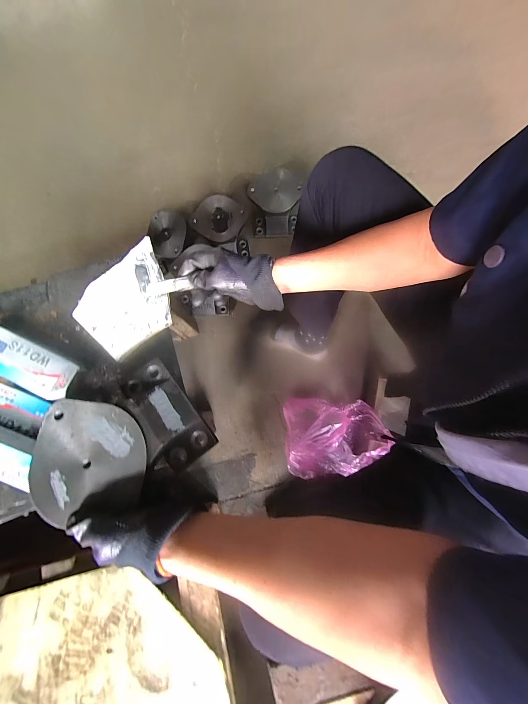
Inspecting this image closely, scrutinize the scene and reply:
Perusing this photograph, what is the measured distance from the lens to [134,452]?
298 mm

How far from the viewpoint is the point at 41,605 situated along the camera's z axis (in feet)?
1.447

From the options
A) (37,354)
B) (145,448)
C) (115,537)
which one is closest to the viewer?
(115,537)

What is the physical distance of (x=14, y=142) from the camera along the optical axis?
41.79 inches

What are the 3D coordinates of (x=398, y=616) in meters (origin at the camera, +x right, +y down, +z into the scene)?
(0.085, 0.167, 0.162)

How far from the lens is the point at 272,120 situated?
1141 mm

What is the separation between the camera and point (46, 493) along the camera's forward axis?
0.289 metres

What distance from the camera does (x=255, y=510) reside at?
2.022 ft

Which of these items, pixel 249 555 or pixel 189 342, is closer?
pixel 249 555

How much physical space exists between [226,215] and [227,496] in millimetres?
772

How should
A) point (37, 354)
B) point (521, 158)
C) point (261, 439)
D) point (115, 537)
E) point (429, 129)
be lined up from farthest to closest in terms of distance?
point (429, 129) > point (261, 439) > point (37, 354) > point (115, 537) > point (521, 158)

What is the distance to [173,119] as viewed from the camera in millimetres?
1143

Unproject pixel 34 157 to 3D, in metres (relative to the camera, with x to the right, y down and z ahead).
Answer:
(-0.957, -0.812, 1.077)

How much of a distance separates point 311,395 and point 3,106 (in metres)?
1.733

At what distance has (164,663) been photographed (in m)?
0.420

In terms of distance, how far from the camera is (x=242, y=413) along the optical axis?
0.683 m

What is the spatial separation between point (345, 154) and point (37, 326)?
535mm

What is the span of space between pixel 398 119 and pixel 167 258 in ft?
3.573

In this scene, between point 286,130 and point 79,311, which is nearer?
point 79,311

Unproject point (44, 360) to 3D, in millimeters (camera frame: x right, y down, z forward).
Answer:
(-321, 13, 378)

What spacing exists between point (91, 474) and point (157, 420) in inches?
3.47

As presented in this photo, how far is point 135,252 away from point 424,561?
0.522 metres

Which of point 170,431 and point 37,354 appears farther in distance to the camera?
point 37,354
